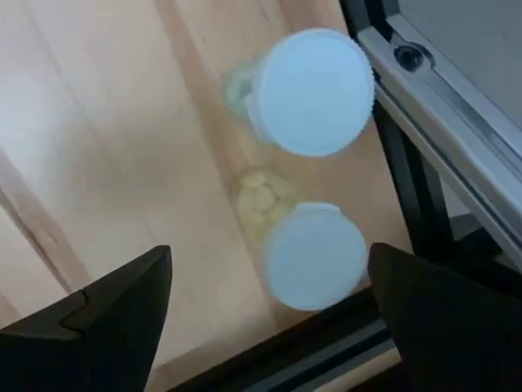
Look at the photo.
Is the black frame rail located at (399, 163) located at the right of the gripper, in this picture? Answer yes or no.
Answer: Yes
How far ahead, along the approach direction, is the black frame rail located at (399, 163) from the gripper fingers?
Answer: ~1.9 in
To aim straight at the black frame rail located at (399, 163), how far up or down in the gripper's frame should the gripper travel?
Answer: 0.7 in up
